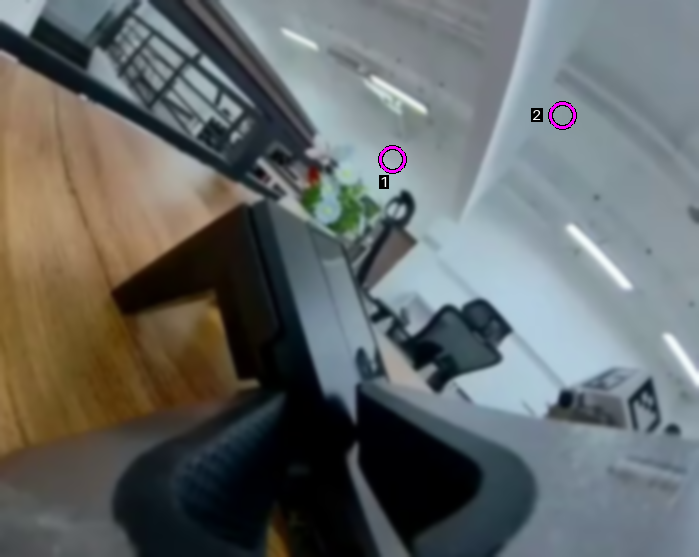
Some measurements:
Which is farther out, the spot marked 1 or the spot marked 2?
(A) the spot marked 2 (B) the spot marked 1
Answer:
B
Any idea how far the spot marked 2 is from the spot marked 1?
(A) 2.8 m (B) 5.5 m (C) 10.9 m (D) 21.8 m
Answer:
A
